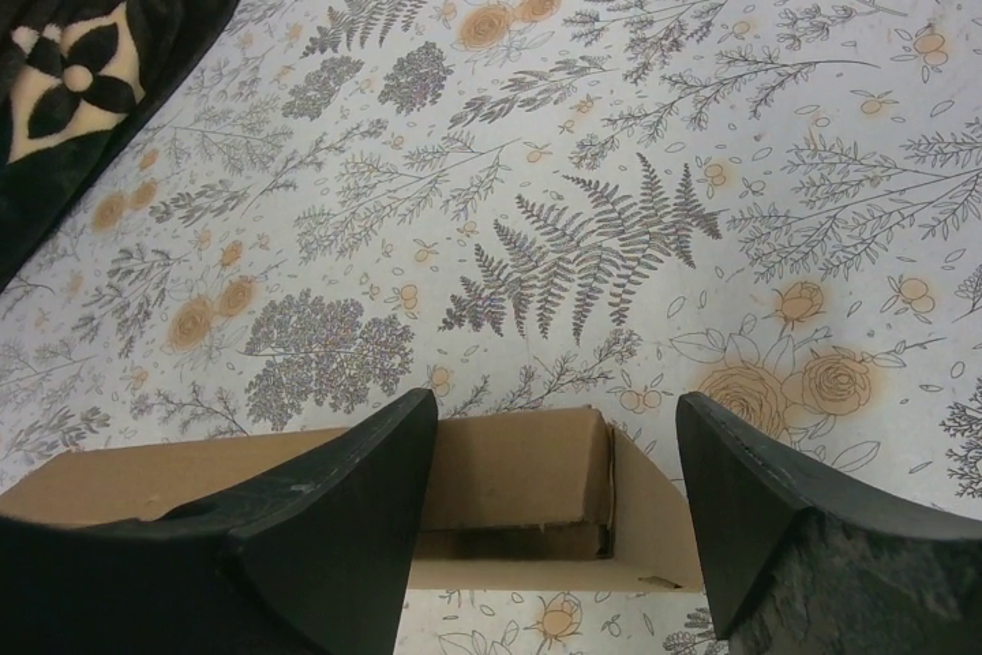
Measured against the claw, the floral cloth seen at (535, 204) lies left.
From the fingertips, the distance to the box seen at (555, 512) comes to 3 cm.
